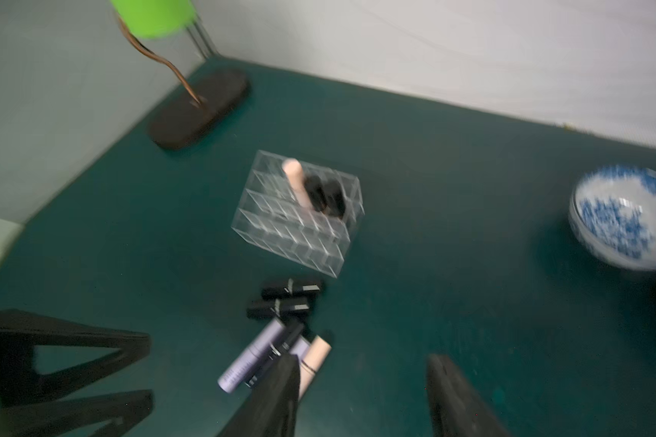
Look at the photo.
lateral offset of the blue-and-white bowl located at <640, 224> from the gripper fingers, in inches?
About 13.0 in to the right, I think.
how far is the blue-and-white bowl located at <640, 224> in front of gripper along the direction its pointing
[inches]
8.2 in or so.
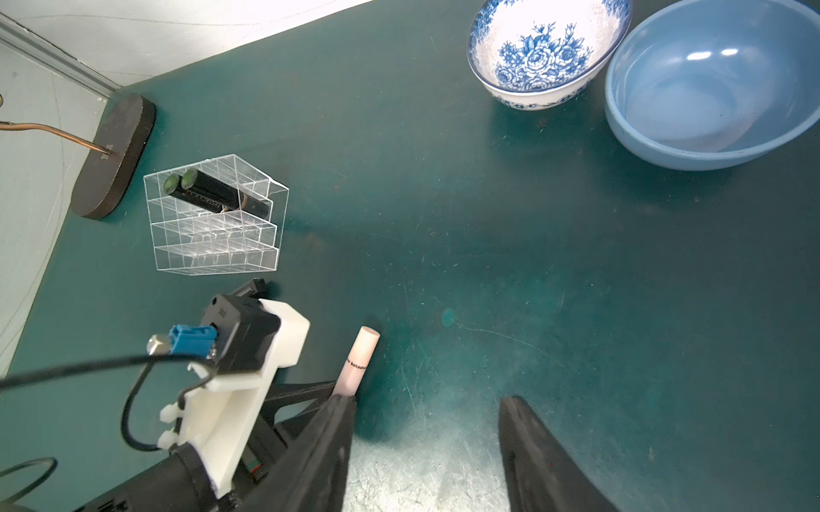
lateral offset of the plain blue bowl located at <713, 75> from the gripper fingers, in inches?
About 8.8 in to the right, I think.
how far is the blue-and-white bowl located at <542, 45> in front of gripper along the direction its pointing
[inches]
9.9 in or so.
